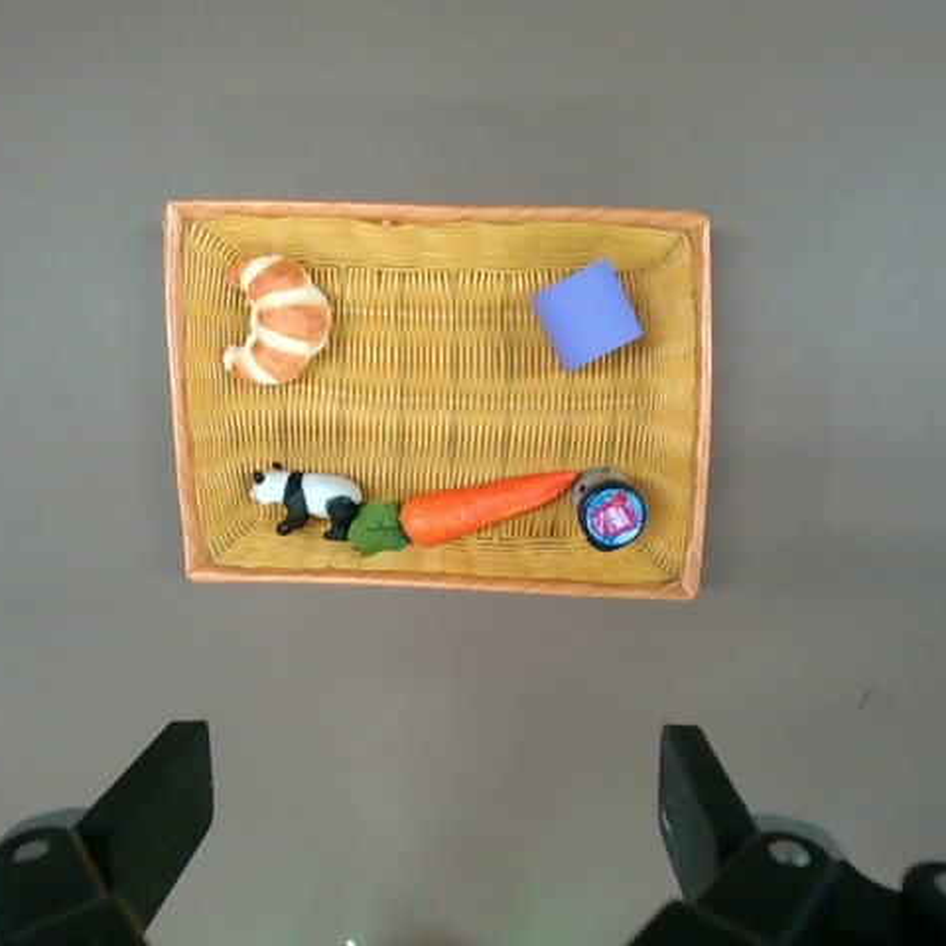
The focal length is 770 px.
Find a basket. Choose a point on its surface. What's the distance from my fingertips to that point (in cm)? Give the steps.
Where the fingertips would meet: pixel (435, 770), depth ≈ 16.4 cm
Basket: pixel (440, 389), depth ≈ 62.2 cm
Ahead = object depth − fingertip depth = 62.2 − 16.4 = 45.8 cm
Right of the fingertips ≈ -2.4 cm
Down from the fingertips ≈ -13.7 cm
Total distance = √(ahead² + right² + down²) = √(45.8² + (-2.4)² + (-13.7)²) = 47.9 cm
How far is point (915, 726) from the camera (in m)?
0.650
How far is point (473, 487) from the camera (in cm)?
62.0
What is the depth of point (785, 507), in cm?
62.8
